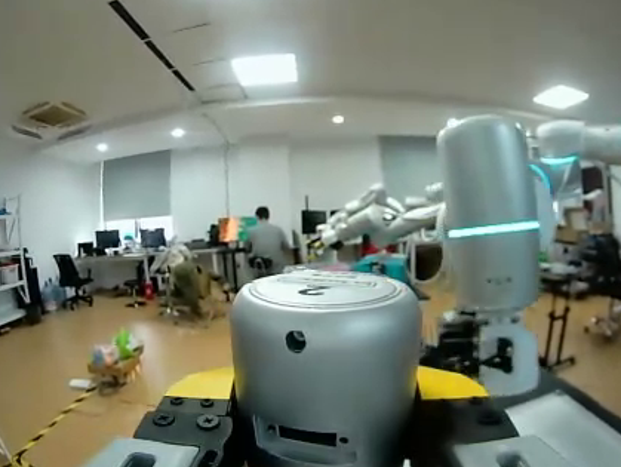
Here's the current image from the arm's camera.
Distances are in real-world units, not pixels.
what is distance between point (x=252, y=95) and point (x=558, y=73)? ~3.54 metres
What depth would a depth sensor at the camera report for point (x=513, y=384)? ~0.23 metres
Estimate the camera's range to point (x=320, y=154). ~4.81 metres
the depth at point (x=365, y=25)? ~2.09 metres
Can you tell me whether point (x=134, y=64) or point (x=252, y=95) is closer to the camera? Point (x=134, y=64)
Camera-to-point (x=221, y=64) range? ~2.60 metres
